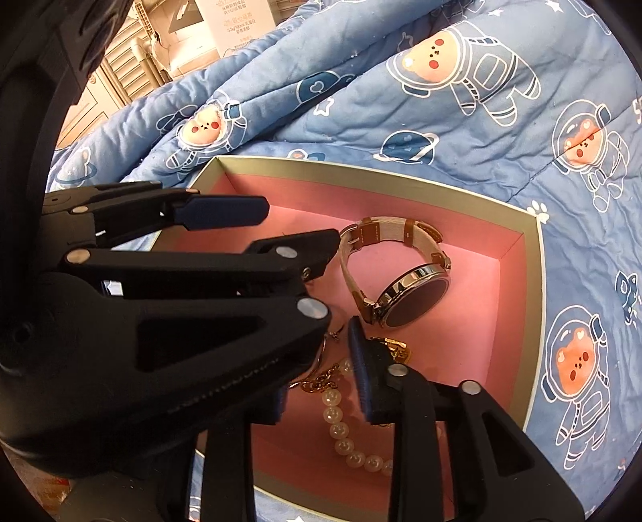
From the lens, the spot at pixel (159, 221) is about 97 mm away.
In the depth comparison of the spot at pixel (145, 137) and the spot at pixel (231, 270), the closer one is the spot at pixel (231, 270).
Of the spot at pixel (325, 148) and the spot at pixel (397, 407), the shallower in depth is the spot at pixel (397, 407).
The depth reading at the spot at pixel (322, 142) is 201 mm.
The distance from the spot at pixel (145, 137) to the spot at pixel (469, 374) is 316 mm.
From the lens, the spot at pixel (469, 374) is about 104 mm away.
